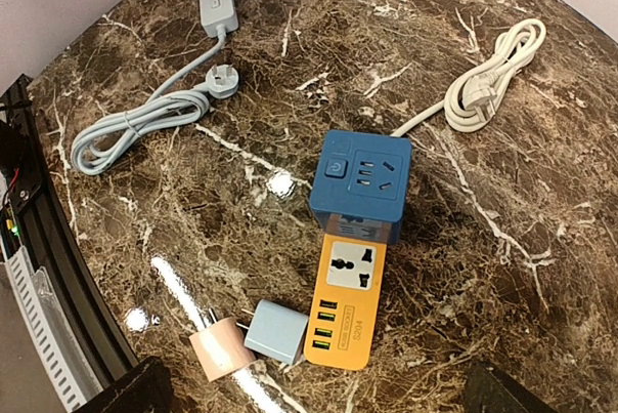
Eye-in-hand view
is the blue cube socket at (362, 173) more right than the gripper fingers yes
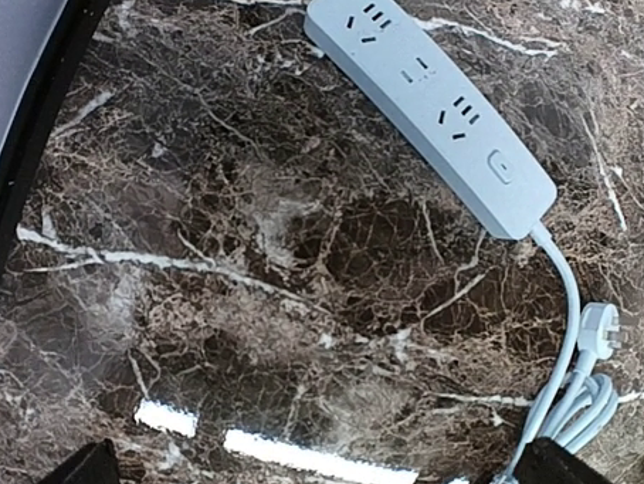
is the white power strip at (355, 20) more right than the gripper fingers yes
